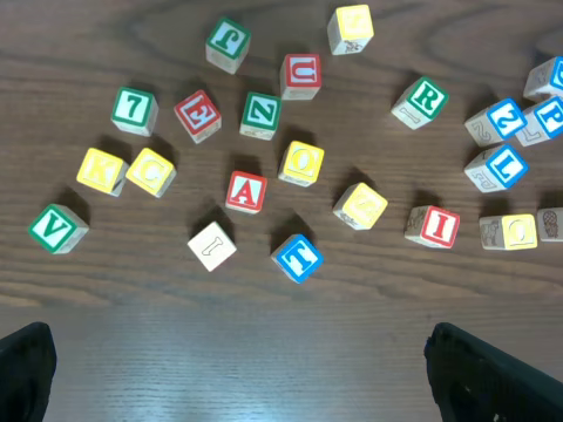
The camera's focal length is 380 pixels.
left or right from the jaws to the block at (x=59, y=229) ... left
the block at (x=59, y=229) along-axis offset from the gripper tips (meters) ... 0.20
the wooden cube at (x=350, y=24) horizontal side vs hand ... right
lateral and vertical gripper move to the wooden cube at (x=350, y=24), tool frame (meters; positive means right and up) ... 0.10, 0.07
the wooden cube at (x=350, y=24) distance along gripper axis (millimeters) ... 301
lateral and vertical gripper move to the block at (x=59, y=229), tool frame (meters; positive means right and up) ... -0.14, -0.07
